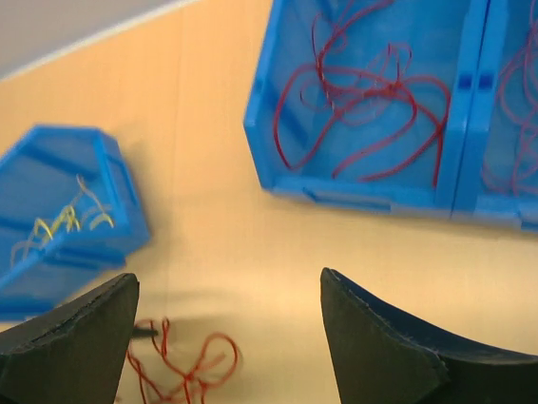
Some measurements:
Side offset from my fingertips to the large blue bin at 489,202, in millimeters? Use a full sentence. In the left-right direction, the large blue bin at 489,202 is displaced from the claw by 173mm to the right.
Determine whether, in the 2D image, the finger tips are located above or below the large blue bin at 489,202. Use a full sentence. In the 2D image, the finger tips are below the large blue bin at 489,202.
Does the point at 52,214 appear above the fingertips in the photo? Yes.
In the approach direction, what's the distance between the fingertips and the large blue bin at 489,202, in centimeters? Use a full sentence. The along-axis distance from the fingertips to the large blue bin at 489,202 works out to 9.4cm.
